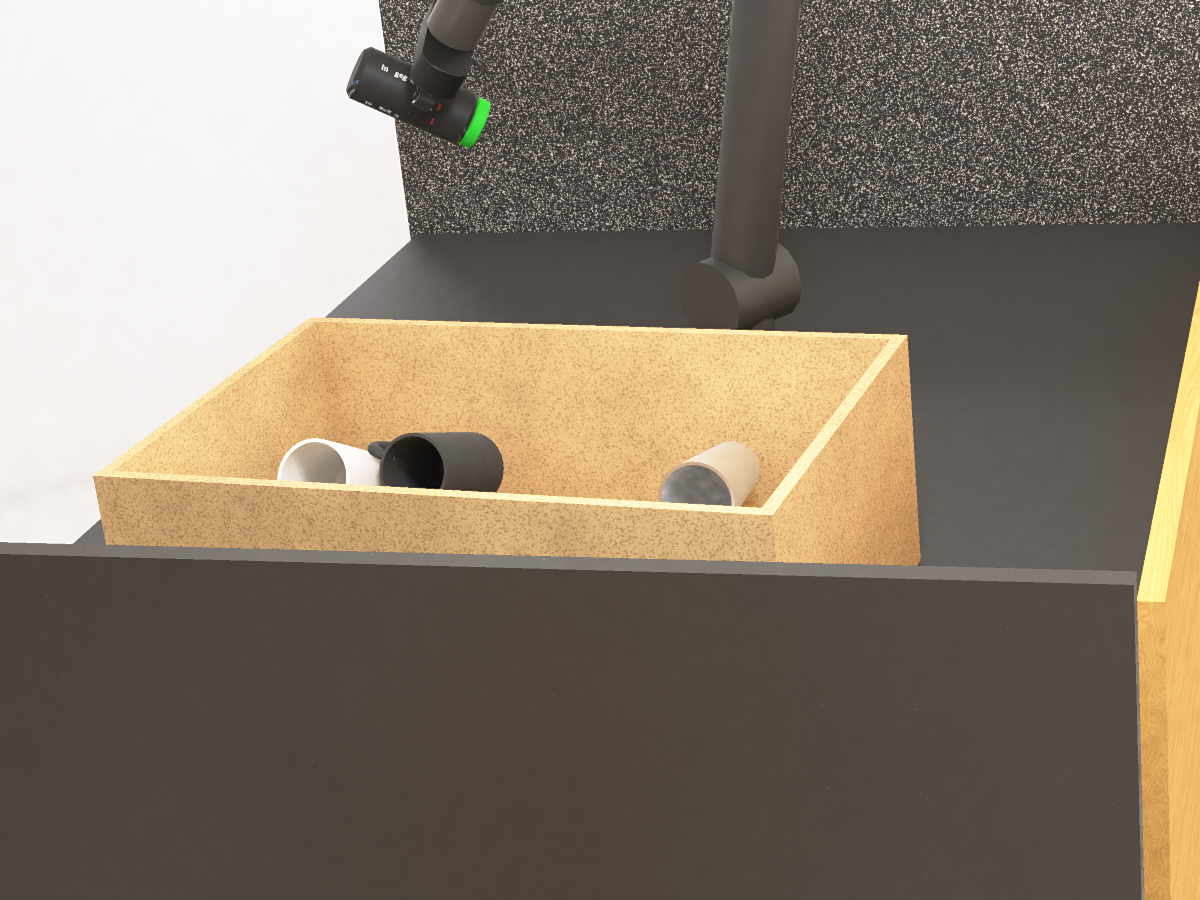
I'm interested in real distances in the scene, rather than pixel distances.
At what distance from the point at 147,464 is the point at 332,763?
18.84 inches

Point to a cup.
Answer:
[707, 482]

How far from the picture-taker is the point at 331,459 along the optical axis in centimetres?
228.2

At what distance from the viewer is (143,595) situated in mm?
1771

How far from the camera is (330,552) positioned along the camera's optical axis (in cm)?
173.4

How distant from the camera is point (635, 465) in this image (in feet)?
7.752

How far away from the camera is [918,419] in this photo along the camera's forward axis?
2.629 metres

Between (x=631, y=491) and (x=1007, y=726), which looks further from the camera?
(x=631, y=491)

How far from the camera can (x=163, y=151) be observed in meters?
4.633

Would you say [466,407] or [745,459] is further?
[466,407]

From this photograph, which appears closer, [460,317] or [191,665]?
[191,665]

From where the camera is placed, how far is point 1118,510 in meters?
2.362

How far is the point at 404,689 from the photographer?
5.708 ft

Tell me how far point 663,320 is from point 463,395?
0.652 metres

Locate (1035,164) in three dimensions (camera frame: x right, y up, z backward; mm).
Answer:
(554, 363, -3184)

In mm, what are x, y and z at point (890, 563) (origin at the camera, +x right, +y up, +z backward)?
(256, -100, -2207)

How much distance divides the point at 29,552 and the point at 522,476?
2.328 feet

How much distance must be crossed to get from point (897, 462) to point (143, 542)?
0.660 metres
